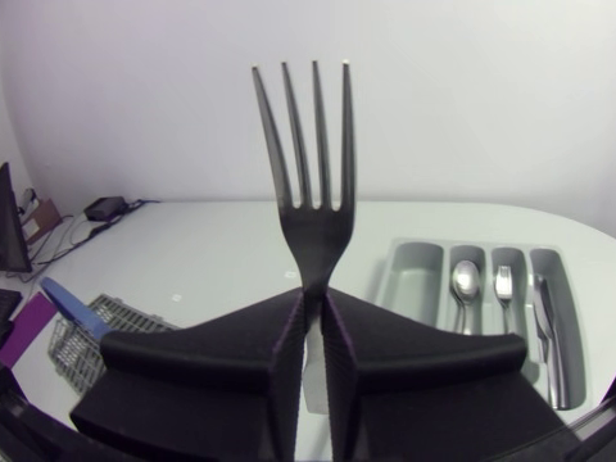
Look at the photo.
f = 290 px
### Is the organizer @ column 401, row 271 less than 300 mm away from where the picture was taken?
no

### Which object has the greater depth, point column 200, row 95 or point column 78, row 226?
point column 78, row 226

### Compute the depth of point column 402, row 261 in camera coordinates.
around 454 mm

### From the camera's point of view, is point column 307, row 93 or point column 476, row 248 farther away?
point column 307, row 93

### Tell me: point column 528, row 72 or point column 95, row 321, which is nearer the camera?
point column 95, row 321

